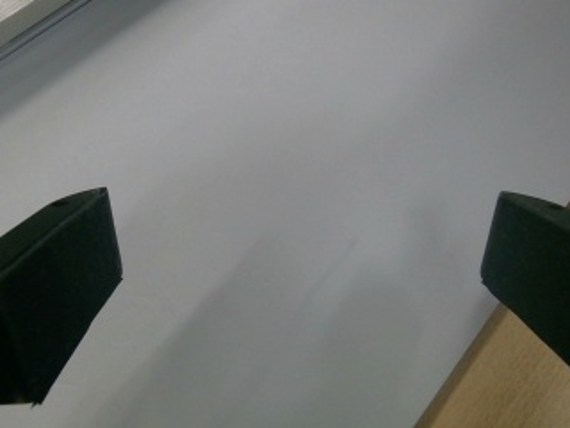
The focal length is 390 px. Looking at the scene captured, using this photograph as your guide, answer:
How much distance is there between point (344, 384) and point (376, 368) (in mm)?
10

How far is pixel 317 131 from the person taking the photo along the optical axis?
6.12 inches

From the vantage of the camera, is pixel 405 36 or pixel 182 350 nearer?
pixel 182 350

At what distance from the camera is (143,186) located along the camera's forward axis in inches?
5.93

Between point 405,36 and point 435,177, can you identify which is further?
point 405,36

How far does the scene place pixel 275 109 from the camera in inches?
6.42

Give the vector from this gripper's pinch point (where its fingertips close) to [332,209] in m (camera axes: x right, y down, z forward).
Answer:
(0.010, -0.004, 0.026)

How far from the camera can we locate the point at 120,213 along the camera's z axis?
146mm

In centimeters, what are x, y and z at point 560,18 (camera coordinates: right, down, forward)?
(12.0, -8.5, 17.1)

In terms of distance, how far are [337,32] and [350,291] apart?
12.5 cm

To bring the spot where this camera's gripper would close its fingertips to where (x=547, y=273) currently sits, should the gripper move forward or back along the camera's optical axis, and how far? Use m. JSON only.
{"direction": "back", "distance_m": 0.038}

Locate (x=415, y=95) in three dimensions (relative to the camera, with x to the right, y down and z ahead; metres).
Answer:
(0.053, -0.048, 0.159)

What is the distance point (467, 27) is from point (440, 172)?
81mm

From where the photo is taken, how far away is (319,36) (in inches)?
7.17

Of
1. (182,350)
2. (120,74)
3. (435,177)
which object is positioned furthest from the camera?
(120,74)

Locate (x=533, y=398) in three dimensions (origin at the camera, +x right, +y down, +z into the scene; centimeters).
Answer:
(7.5, 5.6, 11.8)

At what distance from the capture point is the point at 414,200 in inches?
5.37

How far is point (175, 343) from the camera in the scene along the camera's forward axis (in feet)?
0.40

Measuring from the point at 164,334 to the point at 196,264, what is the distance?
25mm

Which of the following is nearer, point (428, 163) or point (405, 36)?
point (428, 163)

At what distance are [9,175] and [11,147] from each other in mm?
16

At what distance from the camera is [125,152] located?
0.16m

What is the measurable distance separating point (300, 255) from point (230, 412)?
5.2 cm

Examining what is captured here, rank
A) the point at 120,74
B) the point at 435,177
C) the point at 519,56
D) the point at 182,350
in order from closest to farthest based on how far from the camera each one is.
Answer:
the point at 182,350 < the point at 435,177 < the point at 519,56 < the point at 120,74

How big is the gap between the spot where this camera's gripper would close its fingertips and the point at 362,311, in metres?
0.03

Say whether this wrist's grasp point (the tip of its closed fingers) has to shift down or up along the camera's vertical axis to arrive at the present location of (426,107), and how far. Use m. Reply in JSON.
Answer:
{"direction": "up", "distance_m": 0.044}

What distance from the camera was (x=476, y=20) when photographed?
0.18m
